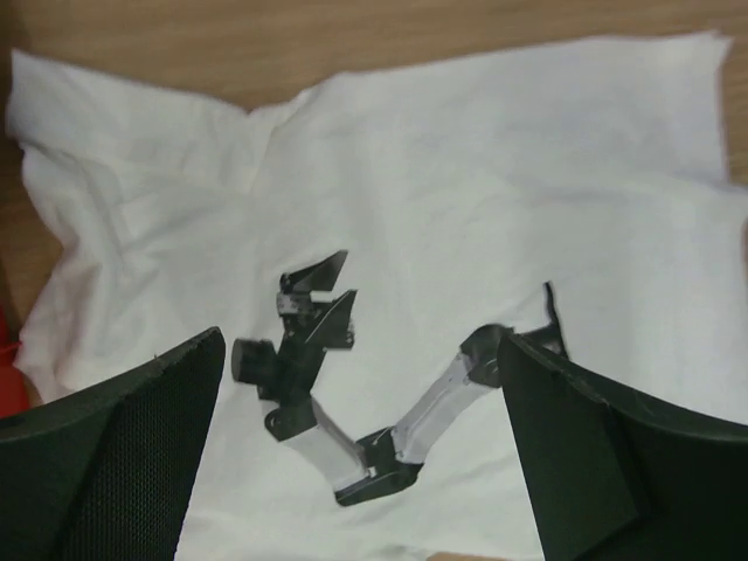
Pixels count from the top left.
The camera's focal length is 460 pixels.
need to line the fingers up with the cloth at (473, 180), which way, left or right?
Looks like right.
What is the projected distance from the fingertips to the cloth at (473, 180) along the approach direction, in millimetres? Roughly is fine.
236 millimeters or so.
